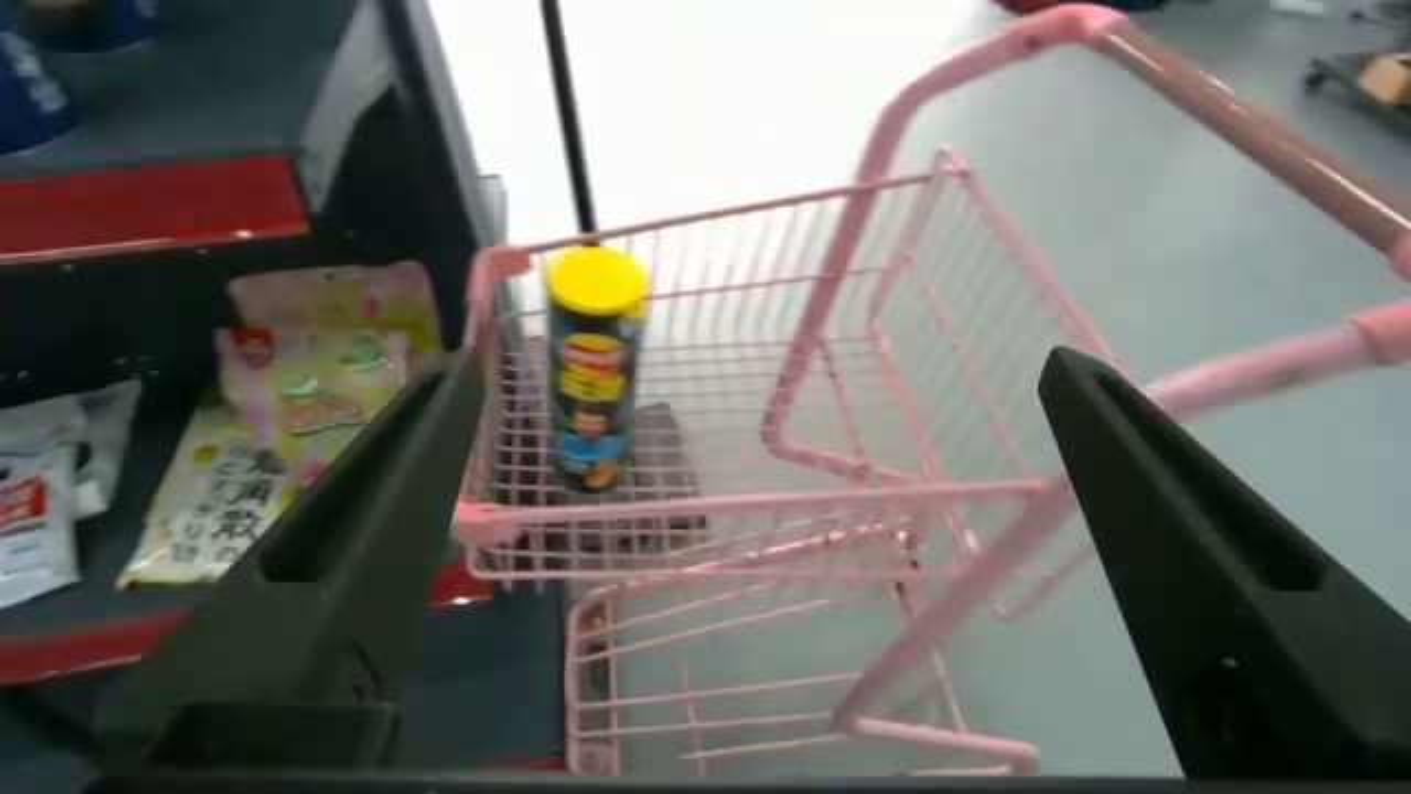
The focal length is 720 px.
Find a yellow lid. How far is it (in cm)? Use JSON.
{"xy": [596, 274], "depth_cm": 49.1}
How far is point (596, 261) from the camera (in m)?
0.501
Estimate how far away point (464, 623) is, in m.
1.043
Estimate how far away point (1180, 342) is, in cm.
170.3
